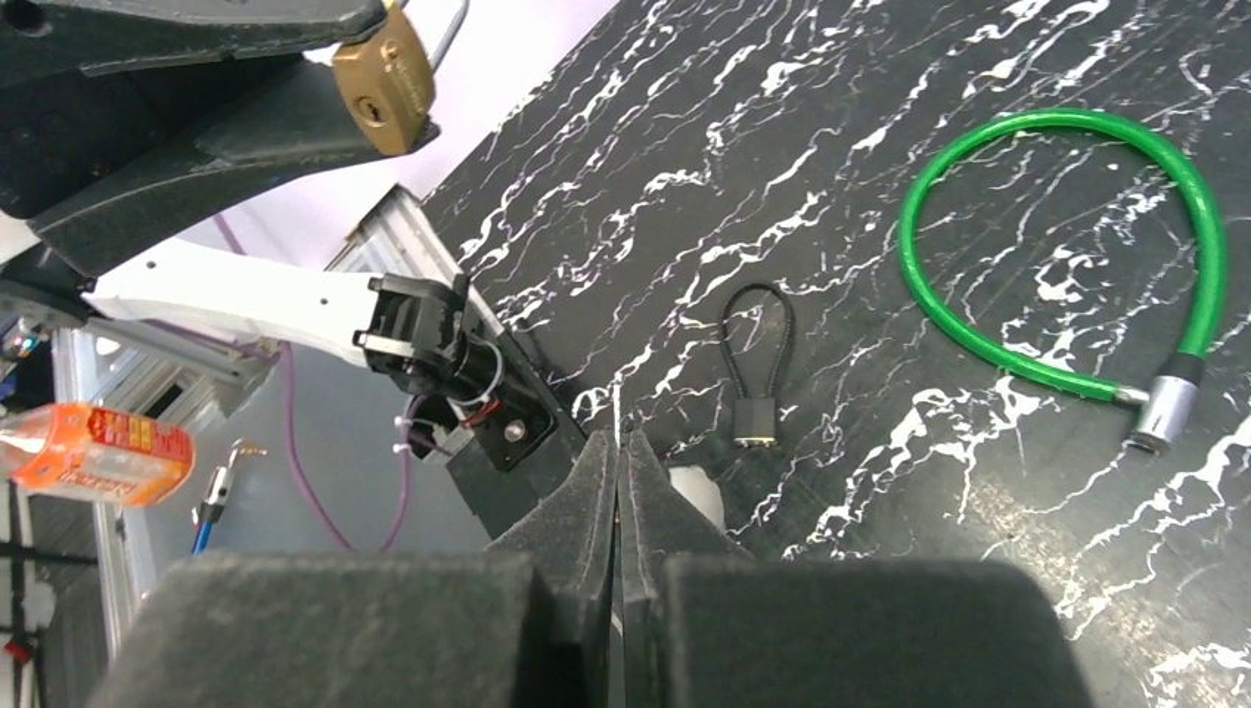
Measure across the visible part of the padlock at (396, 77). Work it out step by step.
Physical size ~ 2.5 cm
Opposite edges: (347, 108), (427, 58)
Apparent size = sqrt((427 - 347)**2 + (108 - 58)**2) = 94 px
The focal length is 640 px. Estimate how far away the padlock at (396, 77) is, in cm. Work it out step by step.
Distance = focal length * physical size / apparent size = 640 * 2.5 / 94 = 17.0 cm
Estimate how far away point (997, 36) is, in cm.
51.6
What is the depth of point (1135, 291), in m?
0.408
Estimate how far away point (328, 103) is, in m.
0.193
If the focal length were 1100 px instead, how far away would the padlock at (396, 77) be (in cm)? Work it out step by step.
Distance = focal length * physical size / apparent size = 1100 * 2.5 / 94 = 29.3 cm
